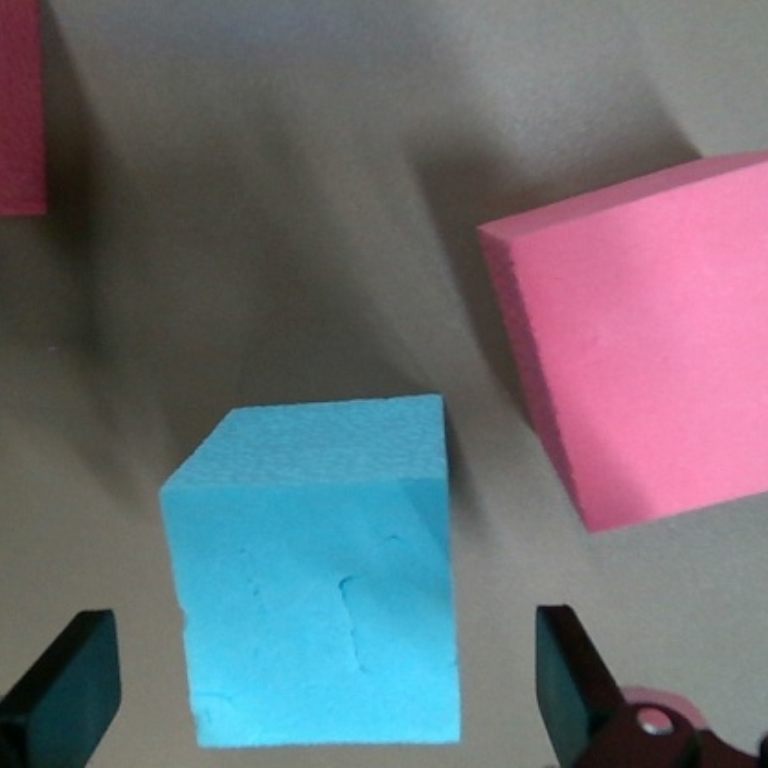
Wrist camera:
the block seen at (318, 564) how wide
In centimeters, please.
6 centimeters
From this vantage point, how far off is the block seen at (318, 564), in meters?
0.14 meters
